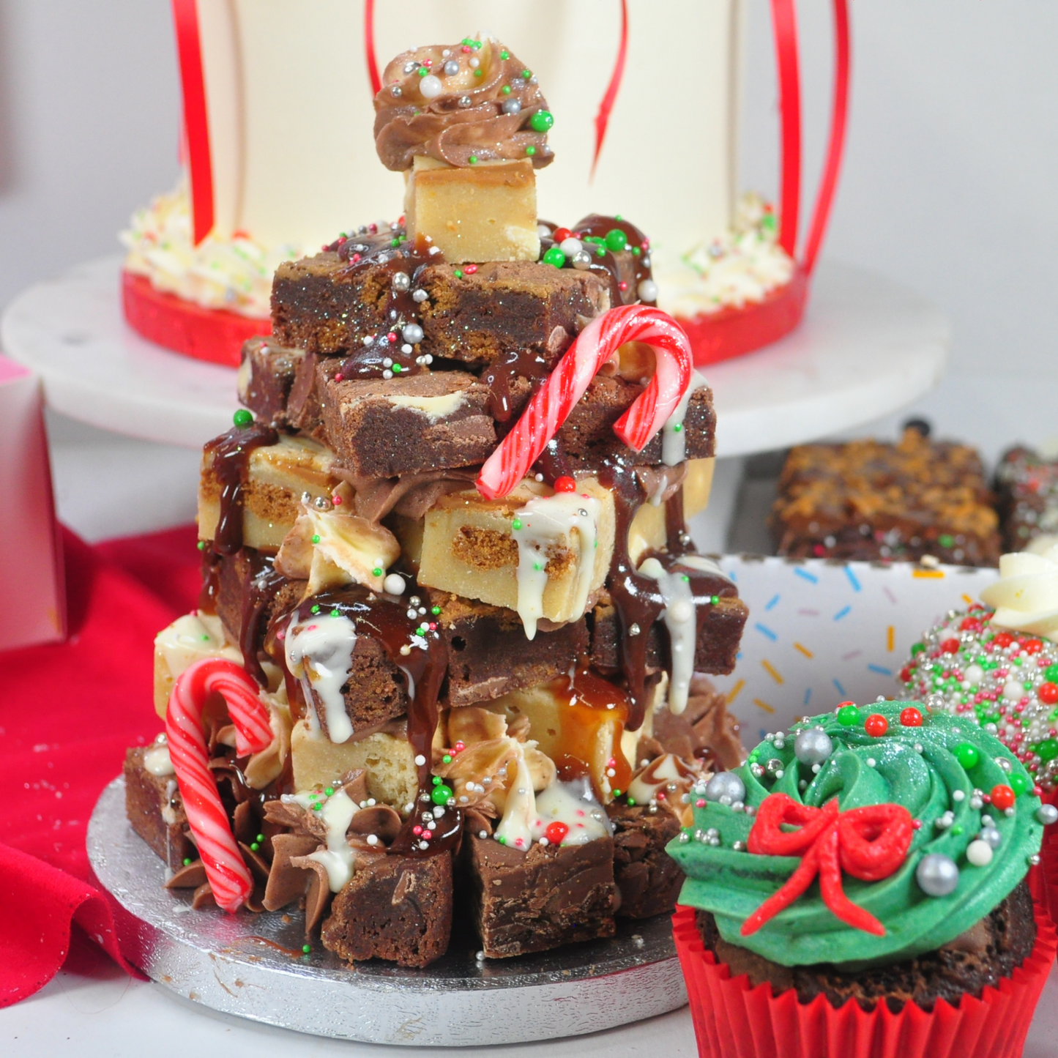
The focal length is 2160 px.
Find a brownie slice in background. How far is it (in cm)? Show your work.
Position in the image: (886, 501)
Edges: (777, 499), (993, 508)
Size in pixels = √((993 - 777)² + (508 - 499)²) = 216 px
Real size ≈ 7.8 cm
Distance from the camera = focal length × real size / size in pixels = 2160 × 7.8 / 216 = 78.0 cm
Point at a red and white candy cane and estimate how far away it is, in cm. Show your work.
Position in the image: (199, 768)
Edges: (209, 658), (220, 906)
Size in pixels = √((220 - 209)² + (906 - 658)²) = 248 px
Real size ≈ 6.0 cm
Distance from the camera = focal length × real size / size in pixels = 2160 × 6.0 / 248 = 52.3 cm
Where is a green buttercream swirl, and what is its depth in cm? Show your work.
Position in the image: (861, 784)
Edges: (680, 901), (1029, 787)
Size in pixels = √((1029 - 680)² + (901 - 787)²) = 367 px
Real size ≈ 7.7 cm
Distance from the camera = focal length × real size / size in pixels = 2160 × 7.7 / 367 = 45.3 cm
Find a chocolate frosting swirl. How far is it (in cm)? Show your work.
Position in the image: (459, 107)
Edges: (375, 107), (546, 109)
Size in pixels = √((546 - 375)² + (109 - 107)²) = 171 px
Real size ≈ 3.9 cm
Distance from the camera = focal length × real size / size in pixels = 2160 × 3.9 / 171 = 49.3 cm
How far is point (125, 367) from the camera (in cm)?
72.3
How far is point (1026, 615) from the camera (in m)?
0.549
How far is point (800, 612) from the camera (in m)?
0.634
